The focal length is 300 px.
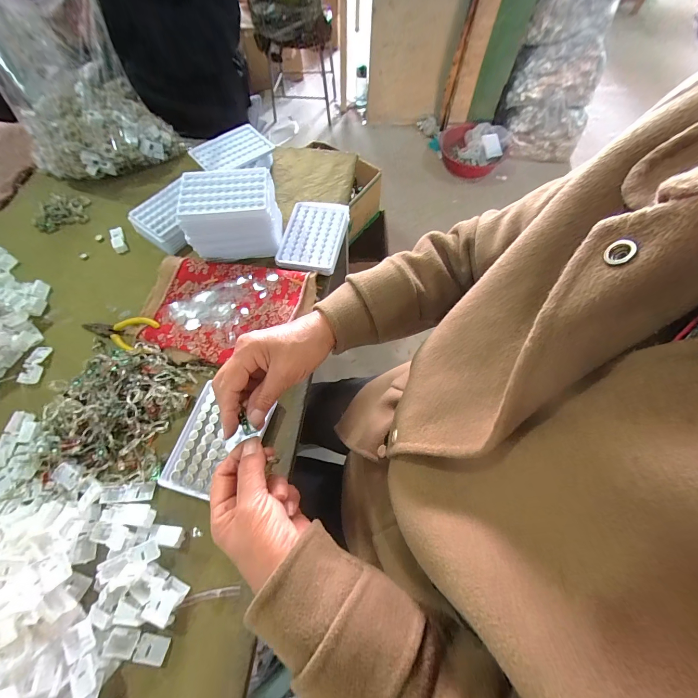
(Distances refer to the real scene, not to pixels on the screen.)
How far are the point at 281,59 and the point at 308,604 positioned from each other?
6.941ft

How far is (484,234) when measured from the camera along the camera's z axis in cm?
30.0

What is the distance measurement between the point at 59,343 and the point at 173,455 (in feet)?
0.853

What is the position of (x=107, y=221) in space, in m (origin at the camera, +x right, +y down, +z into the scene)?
(-0.426, -0.224, 0.533)

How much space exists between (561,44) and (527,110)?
220 millimetres

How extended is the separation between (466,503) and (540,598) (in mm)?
64

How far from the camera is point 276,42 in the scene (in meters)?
1.348

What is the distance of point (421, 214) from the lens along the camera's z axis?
1.478 metres

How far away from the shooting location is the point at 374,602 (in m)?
0.209

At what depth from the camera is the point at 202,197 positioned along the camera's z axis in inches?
16.40

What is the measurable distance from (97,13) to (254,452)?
660 mm

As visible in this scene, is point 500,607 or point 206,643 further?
point 206,643

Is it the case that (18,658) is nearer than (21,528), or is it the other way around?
(18,658)

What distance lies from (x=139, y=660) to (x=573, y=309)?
1.480ft

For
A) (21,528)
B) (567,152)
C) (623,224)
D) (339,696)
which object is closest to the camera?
(623,224)

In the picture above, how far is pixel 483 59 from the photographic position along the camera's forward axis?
127.7 centimetres

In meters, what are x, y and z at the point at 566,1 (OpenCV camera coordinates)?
(0.803, -1.283, 1.116)

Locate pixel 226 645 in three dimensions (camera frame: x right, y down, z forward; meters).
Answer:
(-0.119, 0.288, 0.293)

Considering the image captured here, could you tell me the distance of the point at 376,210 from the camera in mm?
1029

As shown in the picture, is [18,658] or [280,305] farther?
[280,305]

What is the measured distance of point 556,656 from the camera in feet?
0.428

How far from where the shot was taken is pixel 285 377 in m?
0.271

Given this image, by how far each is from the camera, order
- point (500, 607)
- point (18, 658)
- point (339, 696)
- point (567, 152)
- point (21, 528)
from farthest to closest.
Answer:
point (567, 152)
point (21, 528)
point (18, 658)
point (339, 696)
point (500, 607)
